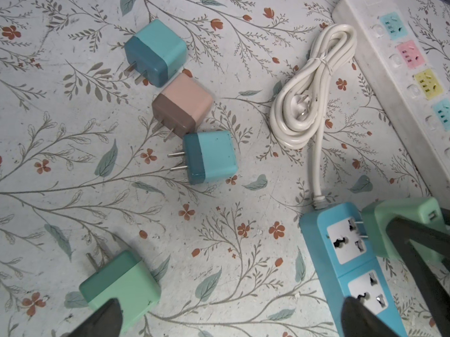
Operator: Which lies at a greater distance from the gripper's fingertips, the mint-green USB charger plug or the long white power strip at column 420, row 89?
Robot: the long white power strip
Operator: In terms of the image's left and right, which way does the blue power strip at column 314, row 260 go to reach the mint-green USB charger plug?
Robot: right
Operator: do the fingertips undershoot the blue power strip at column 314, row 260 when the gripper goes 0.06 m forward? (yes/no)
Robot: yes
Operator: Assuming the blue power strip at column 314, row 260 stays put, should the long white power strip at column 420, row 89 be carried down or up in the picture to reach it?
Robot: down
